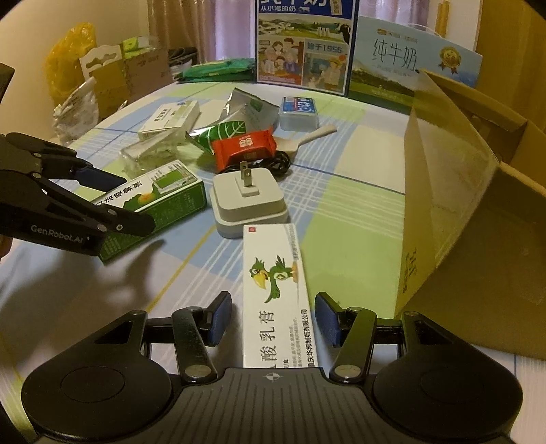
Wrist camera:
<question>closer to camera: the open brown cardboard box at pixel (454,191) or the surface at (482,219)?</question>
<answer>surface at (482,219)</answer>
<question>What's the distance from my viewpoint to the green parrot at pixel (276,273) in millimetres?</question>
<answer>141</answer>
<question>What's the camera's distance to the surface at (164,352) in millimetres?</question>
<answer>142</answer>
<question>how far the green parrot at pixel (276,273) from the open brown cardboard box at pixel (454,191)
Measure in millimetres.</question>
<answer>109</answer>
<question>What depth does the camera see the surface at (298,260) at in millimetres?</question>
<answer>148</answer>
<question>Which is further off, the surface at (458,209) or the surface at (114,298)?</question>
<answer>surface at (114,298)</answer>
